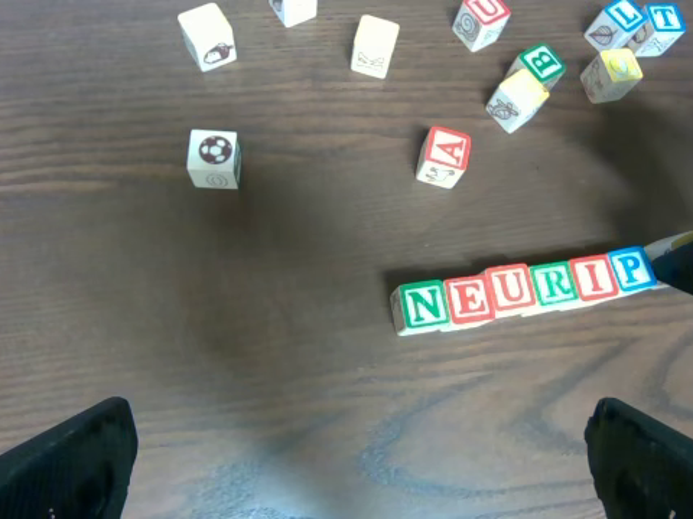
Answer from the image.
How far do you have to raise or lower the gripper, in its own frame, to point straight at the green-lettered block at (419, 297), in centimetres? 8 centimetres down
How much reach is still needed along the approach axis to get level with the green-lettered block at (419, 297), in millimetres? 186 millimetres
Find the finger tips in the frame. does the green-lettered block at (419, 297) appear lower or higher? higher
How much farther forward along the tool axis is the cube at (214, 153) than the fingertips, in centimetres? 24 centimetres
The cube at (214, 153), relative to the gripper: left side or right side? left
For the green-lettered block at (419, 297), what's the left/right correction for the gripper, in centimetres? 4 centimetres to the right
